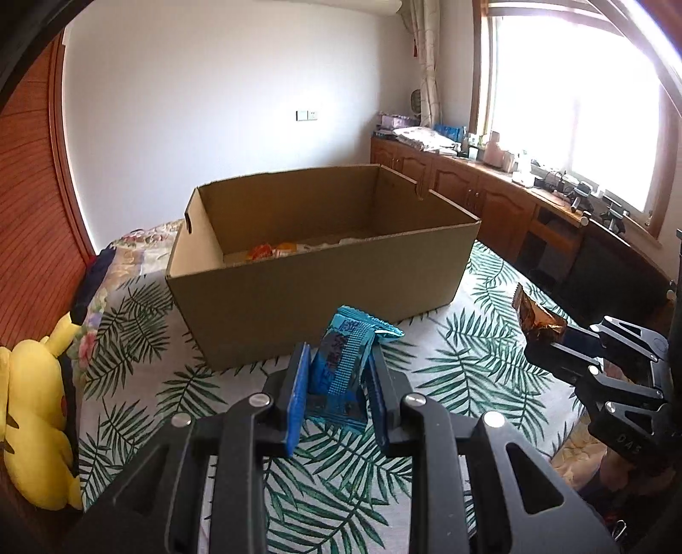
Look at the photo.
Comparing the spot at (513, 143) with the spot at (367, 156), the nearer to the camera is the spot at (513, 143).
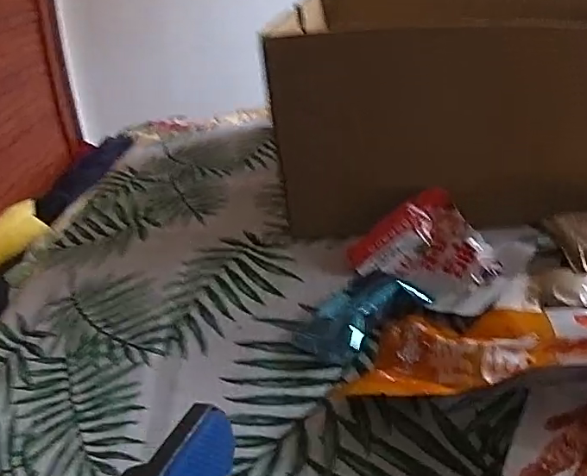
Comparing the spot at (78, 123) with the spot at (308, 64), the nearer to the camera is the spot at (308, 64).
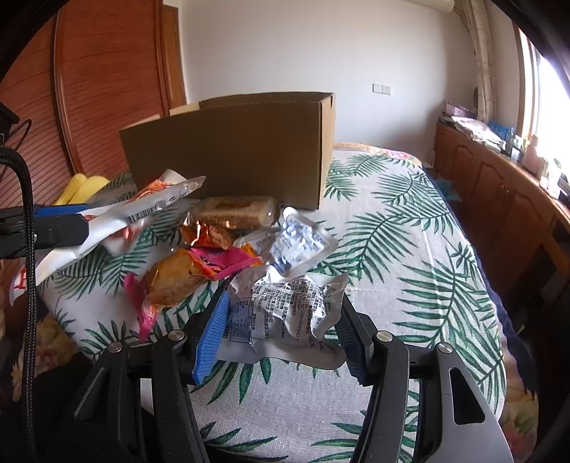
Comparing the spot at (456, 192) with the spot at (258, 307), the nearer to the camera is the spot at (258, 307).
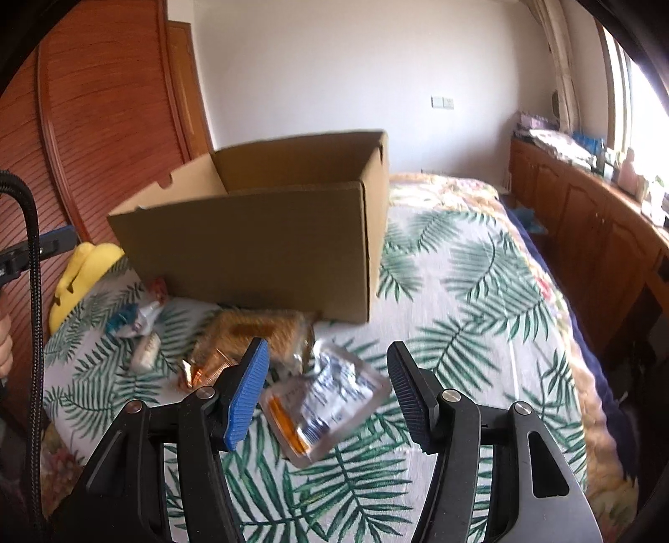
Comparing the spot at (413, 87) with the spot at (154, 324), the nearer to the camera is the spot at (154, 324).
